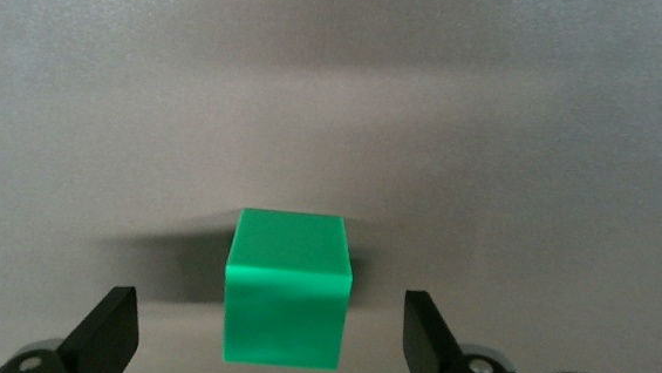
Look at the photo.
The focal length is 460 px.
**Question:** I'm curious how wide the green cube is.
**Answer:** Roughly 3.3 cm.

